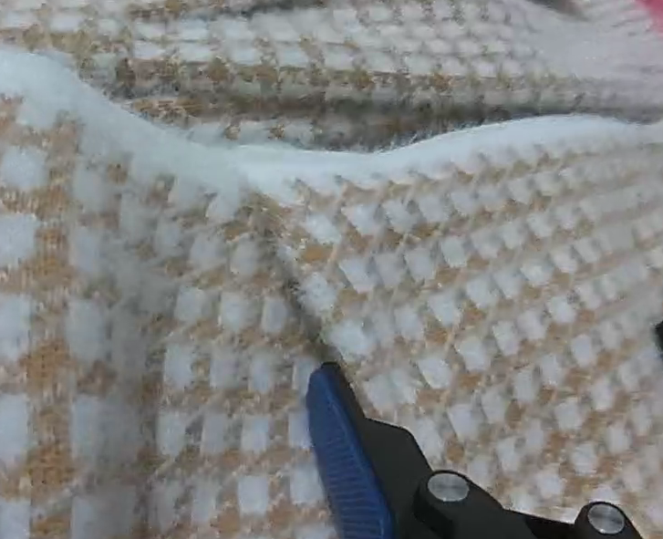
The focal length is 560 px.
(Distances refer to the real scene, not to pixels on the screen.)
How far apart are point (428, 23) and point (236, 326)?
13.0cm

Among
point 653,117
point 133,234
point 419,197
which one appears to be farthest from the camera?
point 653,117

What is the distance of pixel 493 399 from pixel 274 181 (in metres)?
0.074

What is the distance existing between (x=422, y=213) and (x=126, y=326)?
8.1 cm

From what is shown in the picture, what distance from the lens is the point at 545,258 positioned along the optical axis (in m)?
0.154

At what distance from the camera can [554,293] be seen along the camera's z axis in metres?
0.149

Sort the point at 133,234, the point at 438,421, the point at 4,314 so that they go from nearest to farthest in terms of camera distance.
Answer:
the point at 4,314 < the point at 133,234 < the point at 438,421

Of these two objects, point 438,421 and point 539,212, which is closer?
point 438,421

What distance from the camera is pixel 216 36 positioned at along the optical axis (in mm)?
146

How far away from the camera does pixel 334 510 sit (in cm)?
9.9

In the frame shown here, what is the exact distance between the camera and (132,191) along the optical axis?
3.85 inches

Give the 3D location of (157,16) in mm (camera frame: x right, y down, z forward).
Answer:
(-47, -73, 146)

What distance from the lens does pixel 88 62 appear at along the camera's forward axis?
127 millimetres

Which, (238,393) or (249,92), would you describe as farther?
(249,92)

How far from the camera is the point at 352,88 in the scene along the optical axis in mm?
156

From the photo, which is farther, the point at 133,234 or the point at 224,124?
the point at 224,124

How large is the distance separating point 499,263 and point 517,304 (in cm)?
1.2

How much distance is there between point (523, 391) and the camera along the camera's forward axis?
13.4 cm

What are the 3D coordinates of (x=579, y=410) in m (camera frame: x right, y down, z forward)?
(0.068, 0.037, 0.137)

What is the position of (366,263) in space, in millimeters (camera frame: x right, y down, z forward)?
(8, -1, 130)

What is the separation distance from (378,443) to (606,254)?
109mm

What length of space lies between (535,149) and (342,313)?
95 millimetres

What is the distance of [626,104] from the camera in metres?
0.215
